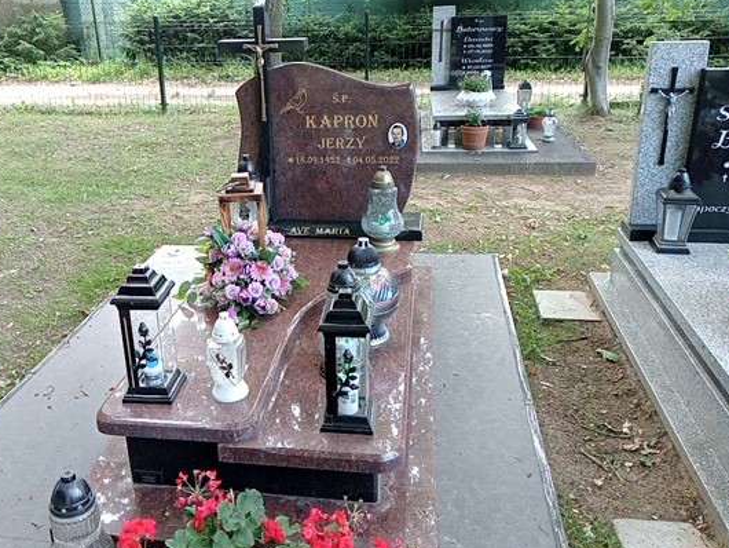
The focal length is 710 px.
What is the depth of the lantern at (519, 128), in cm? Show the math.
Edge pixels: (520, 107), (518, 148)
Real size ≈ 33.4 cm
Size in the image = √((520 - 518)² + (148 - 107)²) = 41 px
Distance from the camera = focal length × real size / size in the image = 710 × 33.4 / 41 = 578.4 cm
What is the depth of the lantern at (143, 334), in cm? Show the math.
Edge pixels: (139, 265), (155, 404)
Real size ≈ 39.8 cm
Size in the image = √((155 - 139)² + (404 - 265)²) = 140 px
Distance from the camera = focal length × real size / size in the image = 710 × 39.8 / 140 = 201.8 cm
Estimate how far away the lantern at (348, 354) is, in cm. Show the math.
Edge pixels: (343, 291), (347, 433)
Real size ≈ 38.7 cm
Size in the image = √((347 - 343)² + (433 - 291)²) = 142 px
Distance from the camera = focal length × real size / size in the image = 710 × 38.7 / 142 = 193.5 cm
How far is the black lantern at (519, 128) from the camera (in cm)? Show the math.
Edge pixels: (519, 107), (517, 148)
Real size ≈ 33.1 cm
Size in the image = √((519 - 517)² + (148 - 107)²) = 41 px
Distance from the camera = focal length × real size / size in the image = 710 × 33.1 / 41 = 573.2 cm
